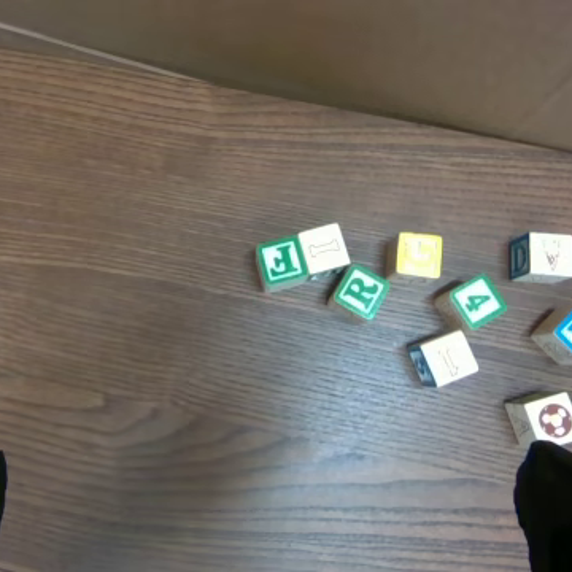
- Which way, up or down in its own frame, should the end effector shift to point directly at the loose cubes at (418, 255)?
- Move the gripper down.
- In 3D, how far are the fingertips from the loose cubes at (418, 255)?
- It's 29.3 centimetres.
